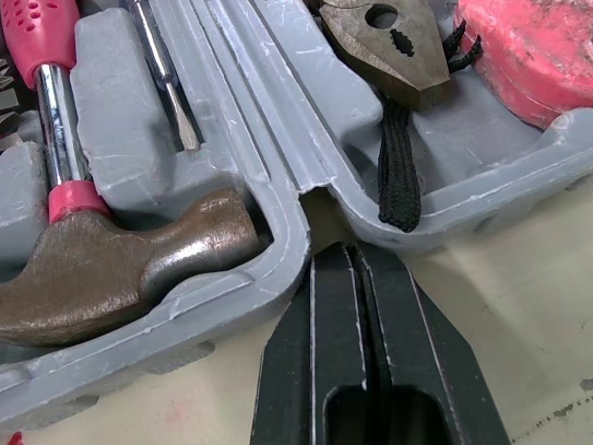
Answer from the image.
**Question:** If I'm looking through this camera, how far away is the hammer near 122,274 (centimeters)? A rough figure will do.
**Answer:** 9

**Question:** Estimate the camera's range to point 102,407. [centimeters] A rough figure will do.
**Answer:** 9

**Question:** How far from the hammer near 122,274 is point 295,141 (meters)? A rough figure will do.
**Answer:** 0.05

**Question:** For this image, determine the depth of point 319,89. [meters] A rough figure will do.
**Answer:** 0.10

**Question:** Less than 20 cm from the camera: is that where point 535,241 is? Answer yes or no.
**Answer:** Yes

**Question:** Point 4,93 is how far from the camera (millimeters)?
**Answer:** 116

